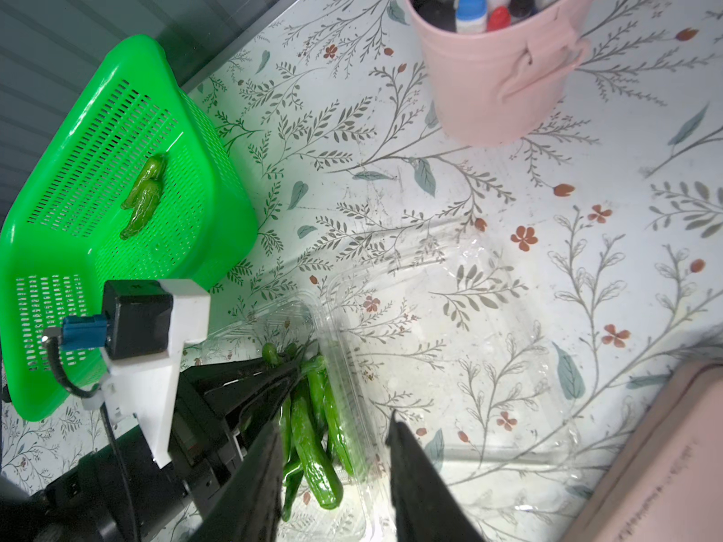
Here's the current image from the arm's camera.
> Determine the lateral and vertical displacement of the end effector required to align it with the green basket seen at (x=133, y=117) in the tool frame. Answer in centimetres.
26.0 cm to the left / 7.2 cm up.
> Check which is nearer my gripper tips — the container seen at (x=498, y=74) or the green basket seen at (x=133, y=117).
The container.
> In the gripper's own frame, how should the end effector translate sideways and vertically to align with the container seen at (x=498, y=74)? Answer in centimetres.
8.7 cm to the right / 10.1 cm up.
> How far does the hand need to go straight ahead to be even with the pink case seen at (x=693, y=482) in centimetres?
3.3 cm.
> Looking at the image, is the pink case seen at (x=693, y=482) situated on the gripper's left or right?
Right.
